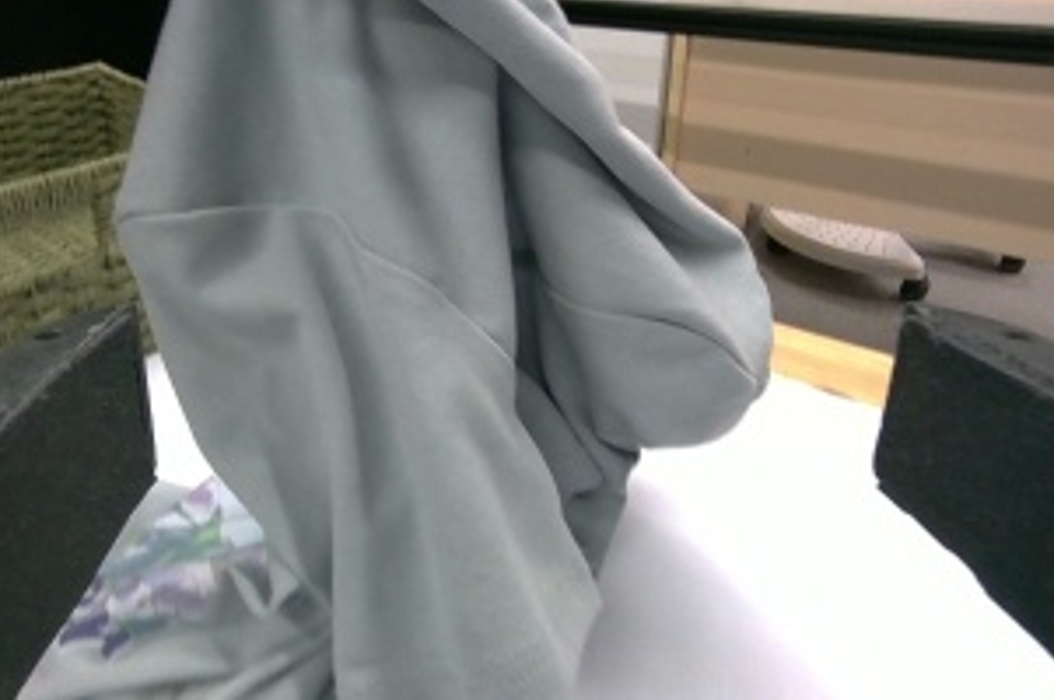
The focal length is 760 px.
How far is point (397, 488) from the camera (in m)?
0.184
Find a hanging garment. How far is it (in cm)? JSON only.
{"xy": [404, 295], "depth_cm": 18.5}
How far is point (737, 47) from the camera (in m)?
1.358
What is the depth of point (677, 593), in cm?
28.4
